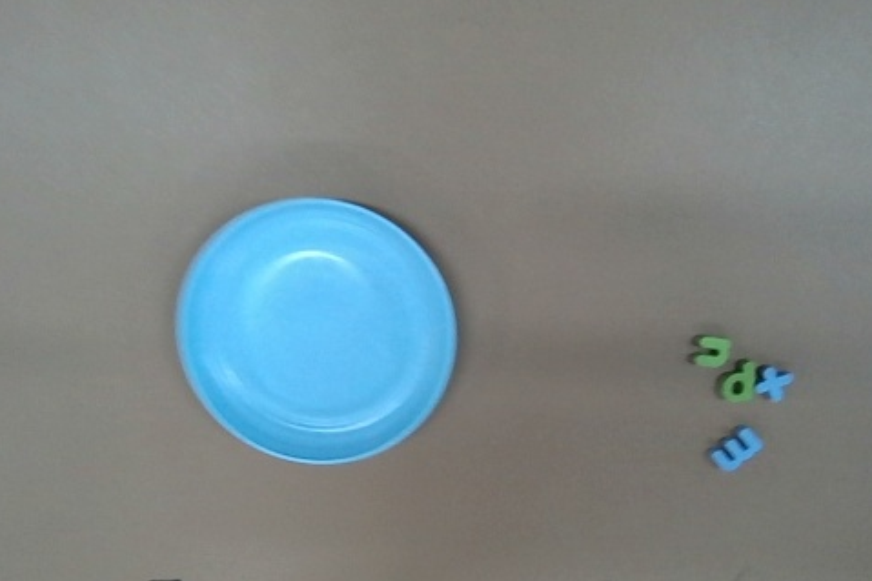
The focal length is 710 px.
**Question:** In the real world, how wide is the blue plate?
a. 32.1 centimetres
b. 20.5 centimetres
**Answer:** b

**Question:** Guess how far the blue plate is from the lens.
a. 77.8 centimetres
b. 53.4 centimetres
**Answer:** b

